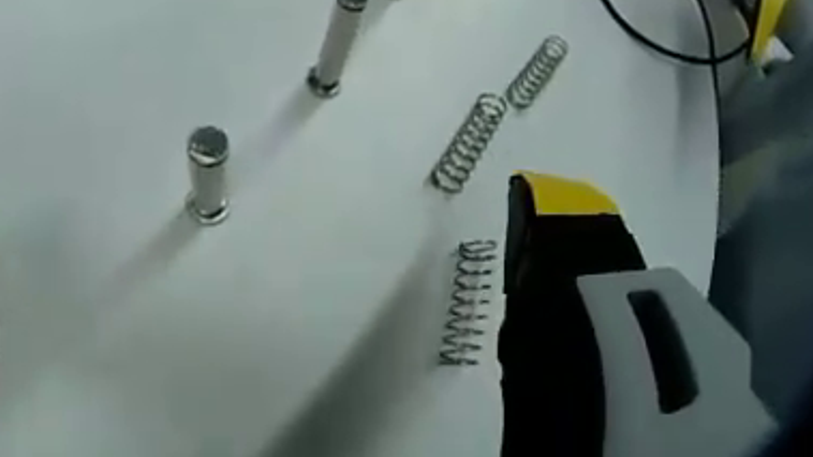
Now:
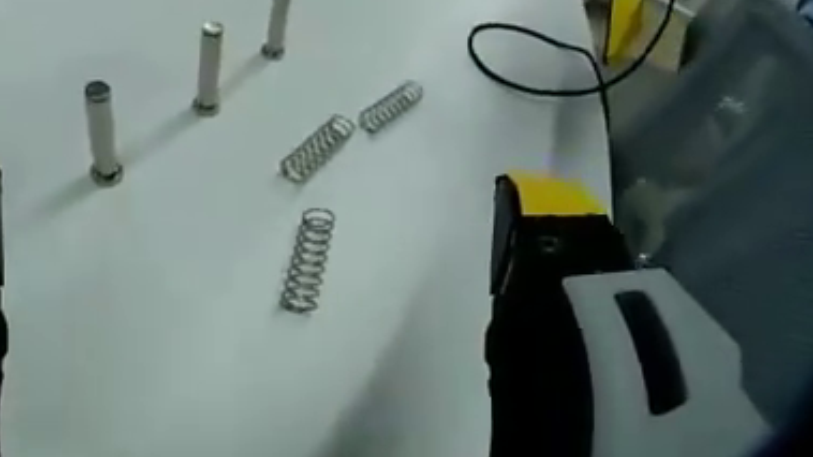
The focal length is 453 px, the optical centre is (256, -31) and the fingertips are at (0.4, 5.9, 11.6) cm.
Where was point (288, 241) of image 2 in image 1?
[442, 273]
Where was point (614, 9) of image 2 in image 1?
[764, 2]
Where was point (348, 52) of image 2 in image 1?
out of view
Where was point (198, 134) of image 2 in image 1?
[319, 127]
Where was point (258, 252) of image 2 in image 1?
[406, 288]
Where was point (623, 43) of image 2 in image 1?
[765, 40]
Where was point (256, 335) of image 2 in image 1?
[409, 398]
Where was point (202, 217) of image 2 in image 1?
[341, 259]
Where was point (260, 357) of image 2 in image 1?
[415, 425]
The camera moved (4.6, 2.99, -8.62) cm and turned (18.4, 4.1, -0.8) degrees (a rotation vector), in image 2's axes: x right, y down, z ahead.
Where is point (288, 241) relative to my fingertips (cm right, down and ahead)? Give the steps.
In image 1: (442, 273)
Lens distortion: too large to triangulate
Depth by eye ~ 18.0 cm
Right of the camera ~ 1.4 cm
Down from the camera ~ 12.4 cm
Offset = (right, down, depth) - fingertips = (1.4, 12.4, 18.0) - (0.4, 5.9, 11.6) = (1.0, 6.5, 6.4) cm
Would the fingertips close on that exact spot? no
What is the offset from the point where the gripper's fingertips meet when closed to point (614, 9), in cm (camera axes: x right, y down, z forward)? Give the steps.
In image 1: (764, 2)
Lens distortion: significant, but it mostly cancels in the depth
With the camera's turn undone = (764, 2) rotated by (-18.4, -4.1, 0.8) degrees = (730, 156)
Parallax in y = 156 - 9 = 147 px
Pixels from centre = 156 - (-31) = 187 px
Depth = (focal length * move down - pixels from centre * move ahead) / parallax = (453 * 2.99 - 187 * (-8.62)) / 147 = (1354.47 - (-1611.94)) / 147 = 2966.41 / 147 = 20.2 cm
Right of the camera ~ 20.8 cm
Down from the camera ~ 2.3 cm
Offset = (right, down, depth) - fingertips = (20.8, 2.3, 20.2) - (0.4, 5.9, 11.6) = (20.4, -3.6, 8.6) cm
Would the fingertips close on that exact spot? no
